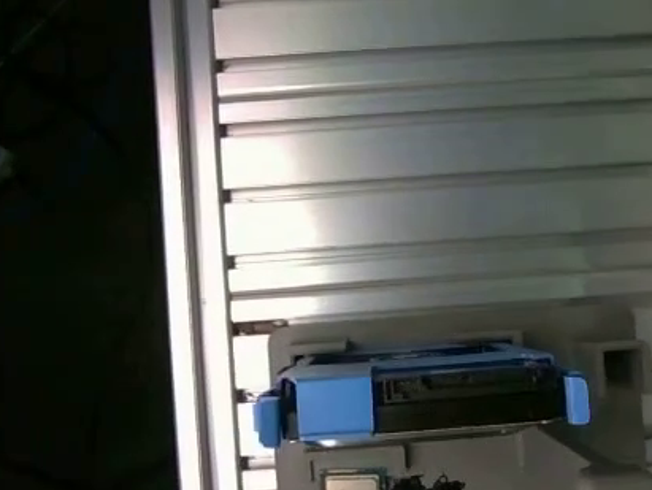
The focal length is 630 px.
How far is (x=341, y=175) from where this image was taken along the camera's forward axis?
38.3cm

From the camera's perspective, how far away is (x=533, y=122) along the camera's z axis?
37.7 cm

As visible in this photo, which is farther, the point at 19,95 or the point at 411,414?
the point at 19,95

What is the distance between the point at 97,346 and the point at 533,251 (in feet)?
3.388

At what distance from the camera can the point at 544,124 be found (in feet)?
1.236

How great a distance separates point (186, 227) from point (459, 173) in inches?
6.58

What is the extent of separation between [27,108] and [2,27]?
0.551 feet

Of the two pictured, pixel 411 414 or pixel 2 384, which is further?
pixel 2 384

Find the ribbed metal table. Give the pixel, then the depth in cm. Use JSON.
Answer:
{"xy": [513, 133], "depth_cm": 37.8}

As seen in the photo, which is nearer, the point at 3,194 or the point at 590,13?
the point at 590,13

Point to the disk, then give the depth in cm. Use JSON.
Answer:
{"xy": [457, 398], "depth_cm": 21.5}

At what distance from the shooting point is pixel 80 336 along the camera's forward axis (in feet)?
4.013

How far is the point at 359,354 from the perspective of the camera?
355 millimetres

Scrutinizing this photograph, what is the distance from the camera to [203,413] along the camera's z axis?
37.7 centimetres

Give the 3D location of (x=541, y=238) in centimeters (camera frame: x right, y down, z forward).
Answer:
(13.1, -0.4, 37.0)

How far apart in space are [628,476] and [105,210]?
46.03 inches

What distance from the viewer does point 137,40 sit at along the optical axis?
4.215 feet

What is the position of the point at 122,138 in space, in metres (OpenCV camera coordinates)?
(-0.389, -0.203, 1.263)

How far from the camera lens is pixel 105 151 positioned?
1.262m
